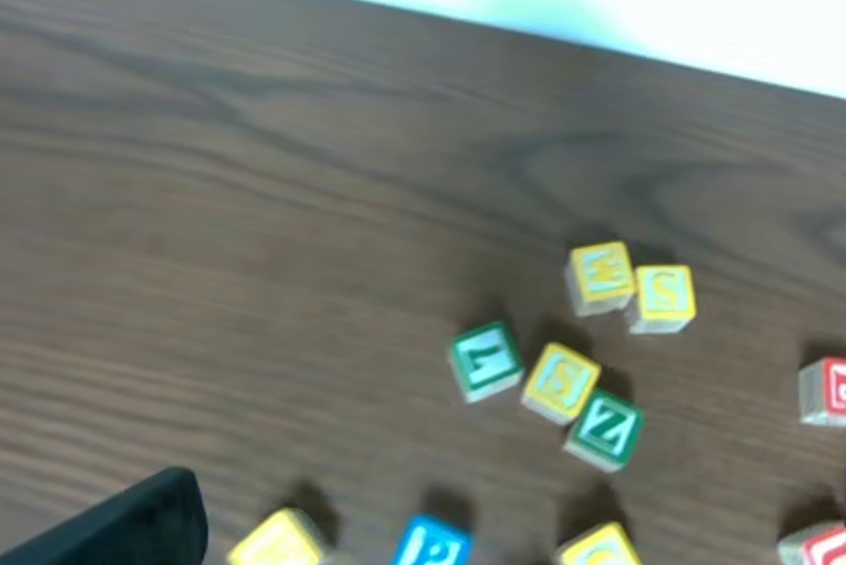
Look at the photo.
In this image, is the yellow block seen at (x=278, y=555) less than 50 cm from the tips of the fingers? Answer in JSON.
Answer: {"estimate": true}
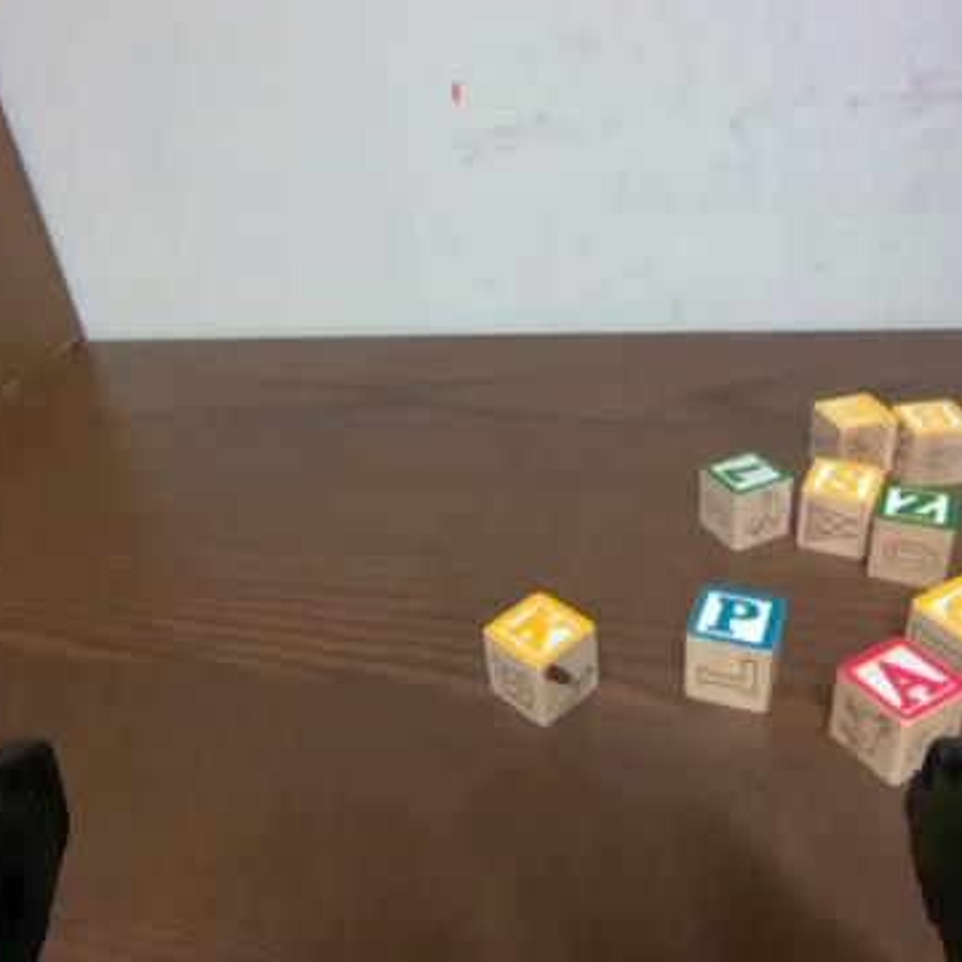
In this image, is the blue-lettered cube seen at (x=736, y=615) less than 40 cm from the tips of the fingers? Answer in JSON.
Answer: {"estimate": true}
